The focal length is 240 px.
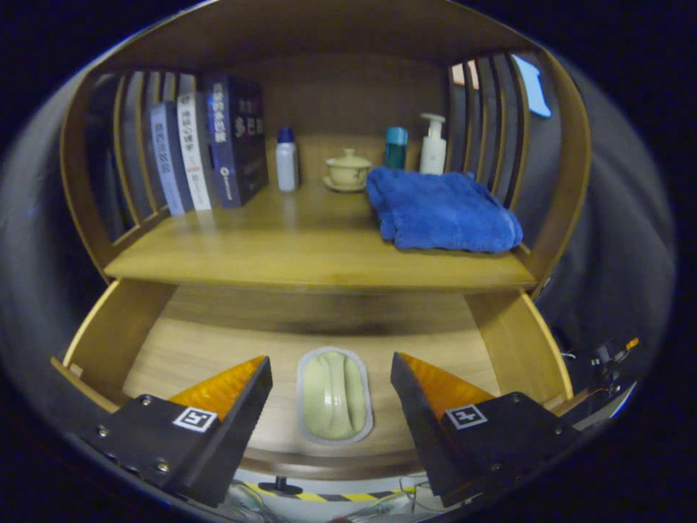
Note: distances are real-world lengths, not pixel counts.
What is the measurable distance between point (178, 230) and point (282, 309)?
209mm

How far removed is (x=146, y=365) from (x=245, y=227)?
0.266m

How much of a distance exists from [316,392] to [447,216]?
0.817ft

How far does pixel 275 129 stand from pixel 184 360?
0.489 m

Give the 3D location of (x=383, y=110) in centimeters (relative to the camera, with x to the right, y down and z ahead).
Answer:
(7.6, -34.7, 38.2)

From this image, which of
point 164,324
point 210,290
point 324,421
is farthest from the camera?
point 210,290

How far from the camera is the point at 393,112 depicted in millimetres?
384

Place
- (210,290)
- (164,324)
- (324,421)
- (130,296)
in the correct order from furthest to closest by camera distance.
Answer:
(210,290)
(164,324)
(130,296)
(324,421)

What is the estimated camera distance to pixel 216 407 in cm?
7.2

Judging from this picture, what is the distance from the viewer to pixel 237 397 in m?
0.084

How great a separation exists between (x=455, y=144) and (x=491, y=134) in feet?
0.413

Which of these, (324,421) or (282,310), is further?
(282,310)

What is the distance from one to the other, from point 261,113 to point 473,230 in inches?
17.46

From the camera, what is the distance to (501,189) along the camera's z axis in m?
0.279

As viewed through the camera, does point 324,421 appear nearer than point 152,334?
Yes

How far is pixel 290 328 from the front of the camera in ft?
0.952

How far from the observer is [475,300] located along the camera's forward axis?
314mm

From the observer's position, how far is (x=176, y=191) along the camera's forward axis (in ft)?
1.002

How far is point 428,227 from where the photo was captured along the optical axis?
23.0 cm

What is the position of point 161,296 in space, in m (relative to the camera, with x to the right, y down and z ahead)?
(-0.296, 0.061, 0.289)

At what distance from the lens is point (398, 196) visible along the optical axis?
25.7 centimetres

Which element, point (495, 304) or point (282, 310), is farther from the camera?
point (282, 310)

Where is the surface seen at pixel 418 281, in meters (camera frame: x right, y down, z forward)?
(0.064, 0.020, 0.209)
